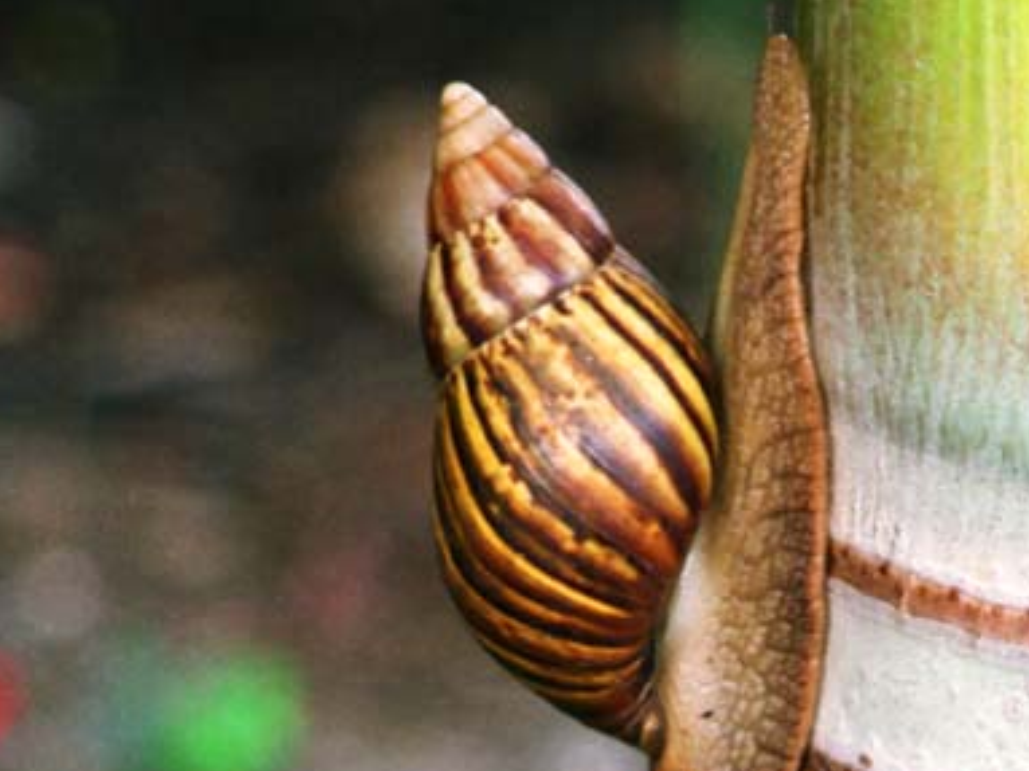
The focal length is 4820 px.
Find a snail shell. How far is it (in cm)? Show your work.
Pixel: (557, 423)
Edges: (466, 84), (616, 734)
Size in pixels = sqrt((616 - 466)^2 + (734 - 84)^2) = 667 px
Physical size: about 6.2 cm
Depth = focal length * physical size / size in pixels = 4820 * 6.2 / 667 = 44.8 cm
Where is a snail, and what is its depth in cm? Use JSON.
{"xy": [640, 506], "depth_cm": 44.5}
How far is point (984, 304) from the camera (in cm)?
42.8
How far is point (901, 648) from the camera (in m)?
0.441
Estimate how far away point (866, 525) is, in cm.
44.2
